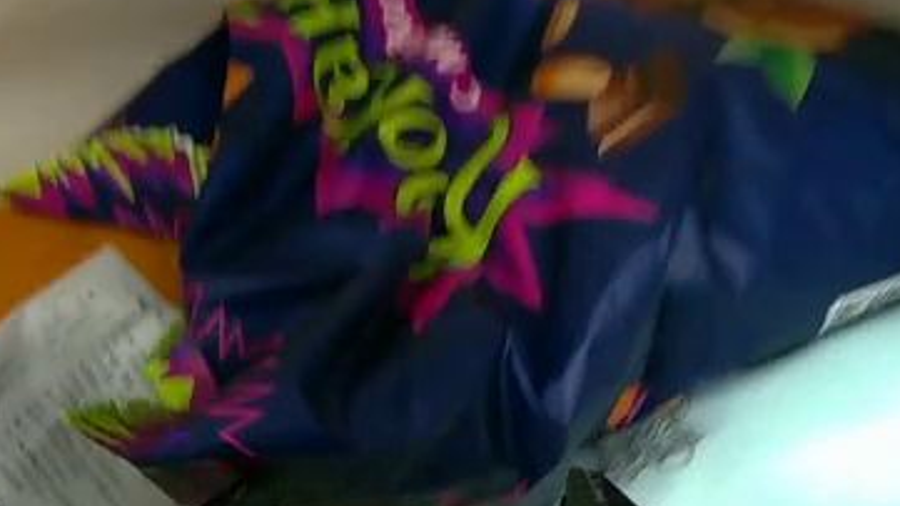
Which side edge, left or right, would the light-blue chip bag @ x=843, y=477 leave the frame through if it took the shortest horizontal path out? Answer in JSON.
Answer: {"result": "right"}
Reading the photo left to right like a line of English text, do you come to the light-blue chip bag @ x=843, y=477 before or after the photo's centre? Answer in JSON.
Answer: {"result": "after"}
